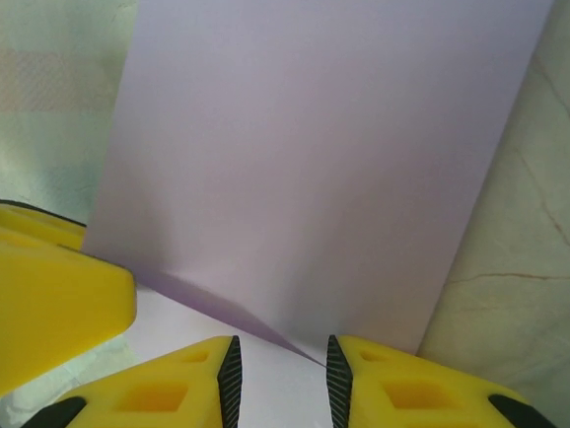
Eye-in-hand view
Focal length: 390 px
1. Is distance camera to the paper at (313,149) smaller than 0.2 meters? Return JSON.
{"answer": true}
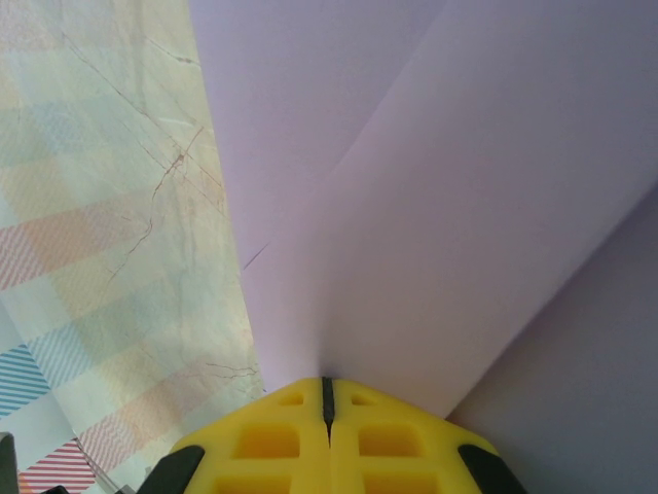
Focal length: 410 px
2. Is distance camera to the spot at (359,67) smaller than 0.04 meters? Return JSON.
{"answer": false}
